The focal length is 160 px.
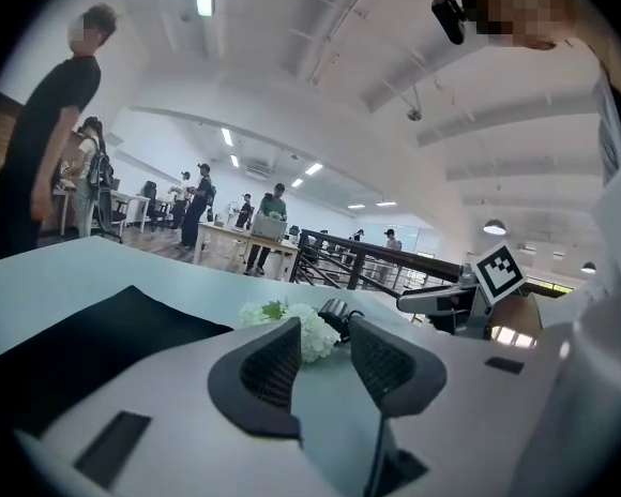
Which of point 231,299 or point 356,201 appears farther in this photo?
point 356,201

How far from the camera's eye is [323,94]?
2.053 meters

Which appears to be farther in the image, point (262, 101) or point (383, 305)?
point (262, 101)

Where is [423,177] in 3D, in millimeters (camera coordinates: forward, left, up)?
(3097, -2662, 1684)

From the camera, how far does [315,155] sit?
2260 millimetres

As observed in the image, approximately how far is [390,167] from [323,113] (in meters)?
1.623

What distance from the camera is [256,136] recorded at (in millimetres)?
2020

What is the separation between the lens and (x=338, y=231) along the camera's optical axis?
5.731 m

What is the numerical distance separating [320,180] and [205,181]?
3516 millimetres

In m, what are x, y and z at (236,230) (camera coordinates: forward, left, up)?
(1.886, 0.910, 0.210)

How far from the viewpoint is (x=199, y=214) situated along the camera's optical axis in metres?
2.887

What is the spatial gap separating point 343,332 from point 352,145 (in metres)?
2.927

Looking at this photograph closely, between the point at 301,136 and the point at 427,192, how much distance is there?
3209 millimetres

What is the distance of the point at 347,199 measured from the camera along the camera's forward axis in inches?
203.84

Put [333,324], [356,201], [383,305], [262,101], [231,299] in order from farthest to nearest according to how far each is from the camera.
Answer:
[356,201]
[262,101]
[383,305]
[231,299]
[333,324]

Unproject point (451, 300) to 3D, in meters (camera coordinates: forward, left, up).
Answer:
(0.176, -0.197, -0.076)

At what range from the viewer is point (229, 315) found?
0.323 meters

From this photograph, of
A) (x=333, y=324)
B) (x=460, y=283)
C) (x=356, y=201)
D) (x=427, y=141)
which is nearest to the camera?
(x=460, y=283)

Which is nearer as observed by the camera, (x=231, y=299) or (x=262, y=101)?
(x=231, y=299)

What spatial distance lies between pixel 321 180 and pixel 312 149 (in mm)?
2970

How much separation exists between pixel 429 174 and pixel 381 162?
1687 mm

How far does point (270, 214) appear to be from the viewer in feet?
6.913

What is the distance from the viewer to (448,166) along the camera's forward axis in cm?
294.9
